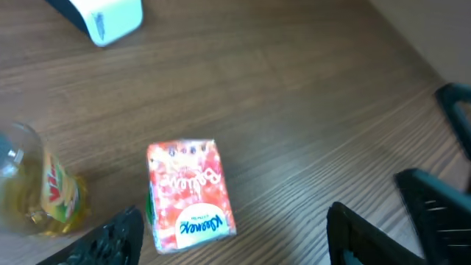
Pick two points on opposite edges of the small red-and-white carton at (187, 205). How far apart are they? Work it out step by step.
Actual size ~ 7.5 cm
Edges: (173, 141), (196, 245)
Size in the image = sqrt((196 - 173)**2 + (245 - 141)**2) = 107 px
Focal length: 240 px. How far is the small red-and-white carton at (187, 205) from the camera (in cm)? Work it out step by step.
Depth = focal length * actual size / size in the image = 240 * 7.5 / 107 = 16.8 cm
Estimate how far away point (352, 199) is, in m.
0.350
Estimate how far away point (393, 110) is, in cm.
48.4
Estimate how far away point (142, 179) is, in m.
0.269
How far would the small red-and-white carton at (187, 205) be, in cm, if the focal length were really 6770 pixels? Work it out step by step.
Depth = focal length * actual size / size in the image = 6770 * 7.5 / 107 = 474.5 cm
